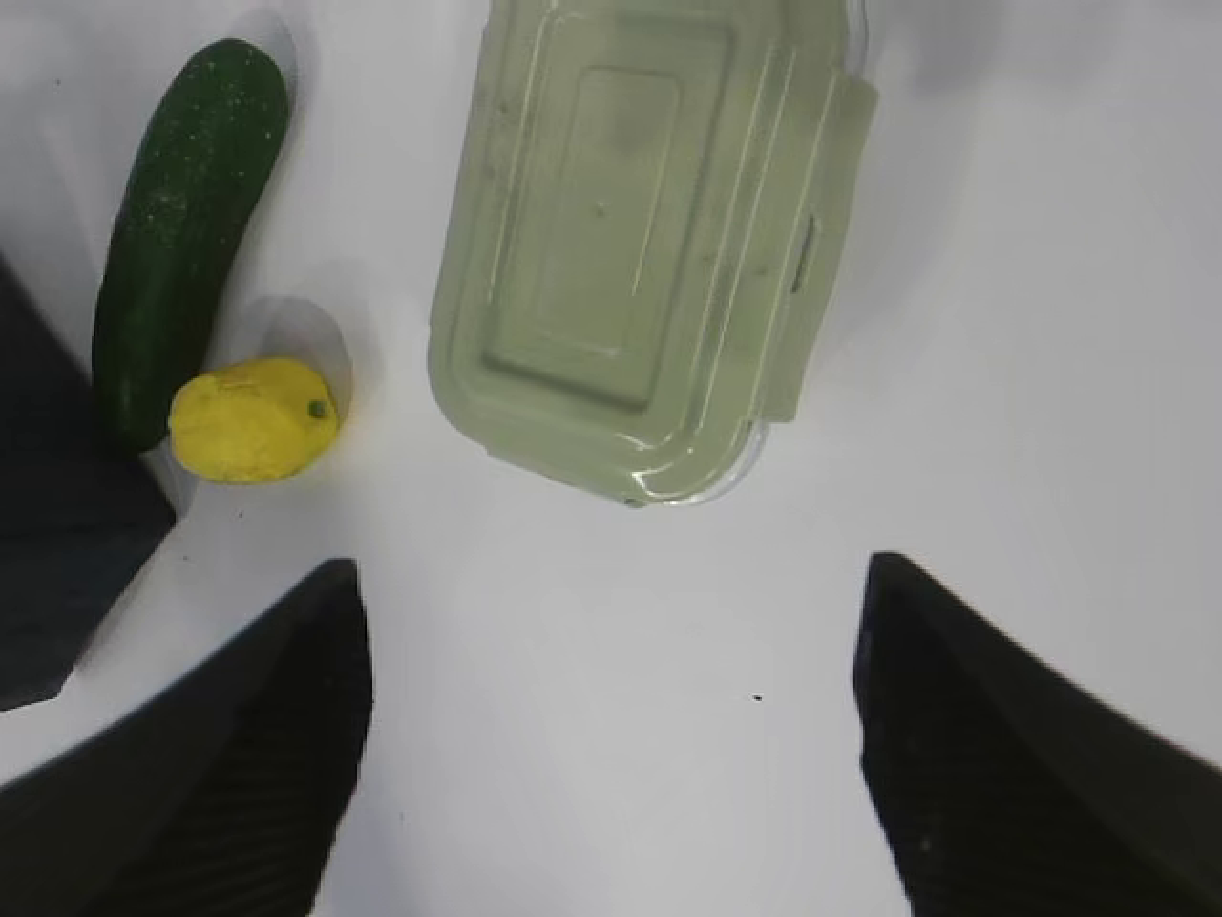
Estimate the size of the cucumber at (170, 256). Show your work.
True span ≈ 16.2 cm
Edges: (108, 430), (247, 44)
Span in the image = √((247 - 108)² + (430 - 44)²) = 410 px
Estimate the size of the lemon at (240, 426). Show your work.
True span ≈ 5.9 cm
Edges: (171, 444), (333, 404)
Span in the image = √((333 - 171)² + (444 - 404)²) = 167 px
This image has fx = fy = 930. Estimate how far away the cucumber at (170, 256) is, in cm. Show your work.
Distance = focal length · true span / span in the image = 930 · 16.2 / 410 = 36.7 cm
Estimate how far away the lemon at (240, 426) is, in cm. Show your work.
Distance = focal length · true span / span in the image = 930 · 5.9 / 167 = 32.9 cm
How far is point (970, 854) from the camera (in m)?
0.09
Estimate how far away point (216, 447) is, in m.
0.33
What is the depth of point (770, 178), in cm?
21.7
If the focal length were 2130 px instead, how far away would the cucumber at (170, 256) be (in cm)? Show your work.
Distance = focal length · true span / span in the image = 2130 · 16.2 / 410 = 84.2 cm
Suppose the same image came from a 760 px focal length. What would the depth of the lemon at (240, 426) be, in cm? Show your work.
Distance = focal length · true span / span in the image = 760 · 5.9 / 167 = 26.9 cm
